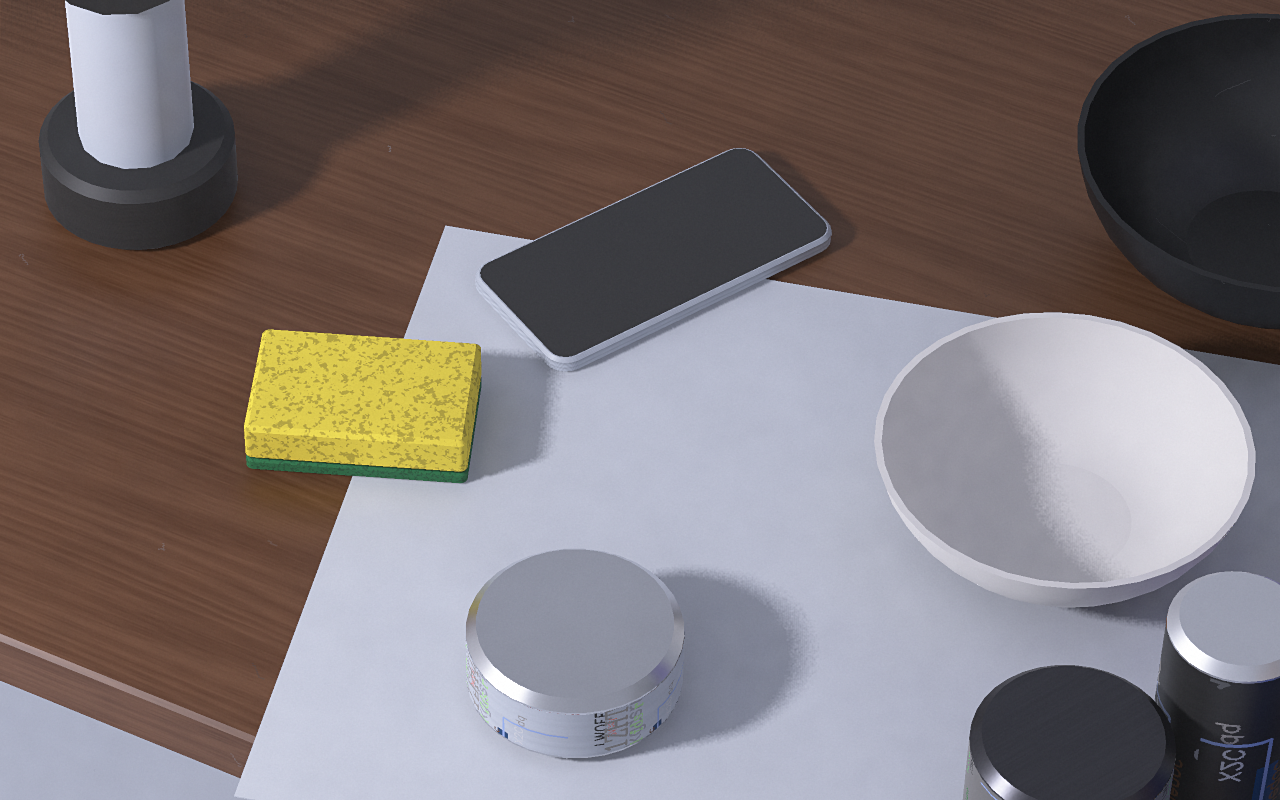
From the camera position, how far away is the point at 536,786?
1.74 meters

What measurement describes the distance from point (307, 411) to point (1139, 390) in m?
0.34

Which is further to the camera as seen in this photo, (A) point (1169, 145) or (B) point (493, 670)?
(A) point (1169, 145)

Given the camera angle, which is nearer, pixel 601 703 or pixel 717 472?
pixel 601 703

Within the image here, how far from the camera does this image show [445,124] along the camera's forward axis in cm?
200.3

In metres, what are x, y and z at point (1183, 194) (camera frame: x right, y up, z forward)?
(0.237, 0.090, 1.969)

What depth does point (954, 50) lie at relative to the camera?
2042 mm

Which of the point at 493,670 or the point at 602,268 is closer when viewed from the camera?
the point at 493,670

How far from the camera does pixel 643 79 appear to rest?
6.646 ft

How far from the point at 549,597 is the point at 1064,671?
0.23 m

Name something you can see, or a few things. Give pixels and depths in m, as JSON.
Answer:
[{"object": "phone", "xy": [652, 259], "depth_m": 1.932}, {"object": "bowl", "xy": [1064, 457], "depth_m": 1.860}]

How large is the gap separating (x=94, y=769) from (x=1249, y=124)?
0.99m

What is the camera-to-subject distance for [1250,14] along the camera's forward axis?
1969 millimetres

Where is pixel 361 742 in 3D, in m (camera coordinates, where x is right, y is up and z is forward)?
(-0.108, -0.133, 1.754)

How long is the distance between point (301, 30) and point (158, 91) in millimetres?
155

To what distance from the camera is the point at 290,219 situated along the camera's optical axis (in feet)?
6.43

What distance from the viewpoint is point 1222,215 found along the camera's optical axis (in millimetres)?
1963

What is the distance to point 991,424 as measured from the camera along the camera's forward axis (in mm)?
1862
